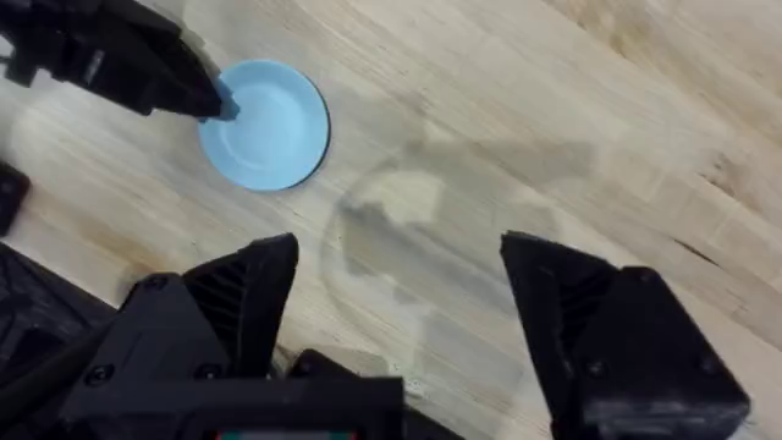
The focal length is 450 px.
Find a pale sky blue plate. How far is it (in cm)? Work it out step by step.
Location: (264, 147)
Edges: (243, 186), (291, 67)
Size in the image = sqrt((291 - 243)^2 + (186 - 67)^2) = 128 px
Actual size: about 11.4 cm
Distance from the camera = focal length * actual size / size in the image = 450 * 11.4 / 128 = 40.1 cm
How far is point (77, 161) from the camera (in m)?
0.41
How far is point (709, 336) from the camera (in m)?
0.43
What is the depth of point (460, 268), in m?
0.42
